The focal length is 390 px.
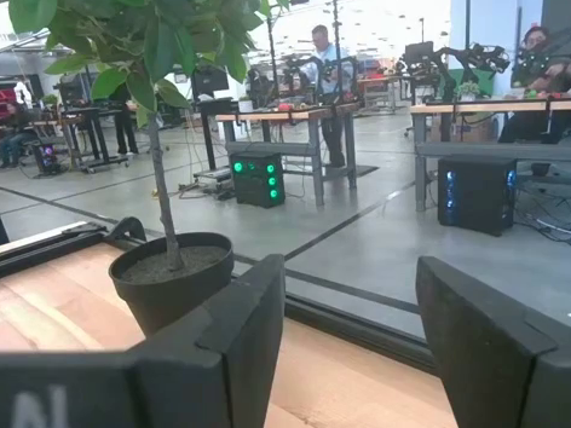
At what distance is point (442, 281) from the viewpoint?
0.274 ft

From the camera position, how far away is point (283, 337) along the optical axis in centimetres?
41.5

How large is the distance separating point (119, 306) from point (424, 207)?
264.7 cm

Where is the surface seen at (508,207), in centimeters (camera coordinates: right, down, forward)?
(139.3, -4.1, 233.7)

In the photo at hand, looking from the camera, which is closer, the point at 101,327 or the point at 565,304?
the point at 101,327

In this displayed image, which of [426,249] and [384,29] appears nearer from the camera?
[426,249]

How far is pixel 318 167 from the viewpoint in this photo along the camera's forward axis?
9.503 feet

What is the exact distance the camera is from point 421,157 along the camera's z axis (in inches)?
107.18

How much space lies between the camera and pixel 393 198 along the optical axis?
3162mm

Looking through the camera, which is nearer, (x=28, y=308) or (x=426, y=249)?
(x=28, y=308)

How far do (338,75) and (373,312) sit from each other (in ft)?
6.458

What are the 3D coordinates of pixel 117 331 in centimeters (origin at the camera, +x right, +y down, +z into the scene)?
(-19.2, 13.6, 46.9)

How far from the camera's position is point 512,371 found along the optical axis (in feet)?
0.192

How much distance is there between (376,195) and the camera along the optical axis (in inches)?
127.95

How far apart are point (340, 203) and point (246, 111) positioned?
1039 millimetres

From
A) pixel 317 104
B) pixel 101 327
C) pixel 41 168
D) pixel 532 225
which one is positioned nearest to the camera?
pixel 101 327

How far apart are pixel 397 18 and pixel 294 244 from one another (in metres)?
3.003

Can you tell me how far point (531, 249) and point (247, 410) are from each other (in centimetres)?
256.5

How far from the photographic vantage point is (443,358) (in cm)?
8.5

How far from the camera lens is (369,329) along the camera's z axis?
38.4 centimetres

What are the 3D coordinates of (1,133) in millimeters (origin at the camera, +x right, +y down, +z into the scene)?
(-3298, -940, 4857)

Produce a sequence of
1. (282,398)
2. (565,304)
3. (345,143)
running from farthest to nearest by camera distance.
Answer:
(345,143), (565,304), (282,398)

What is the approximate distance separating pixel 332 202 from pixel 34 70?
12.867 ft
